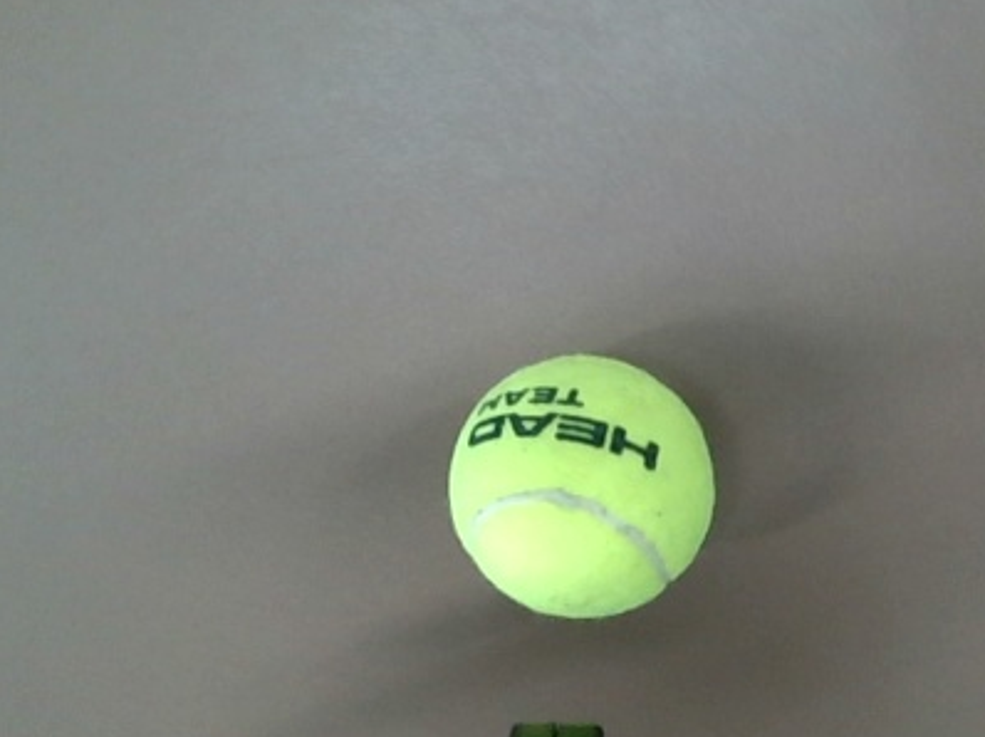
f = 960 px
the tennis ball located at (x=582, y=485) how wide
6.3 cm.
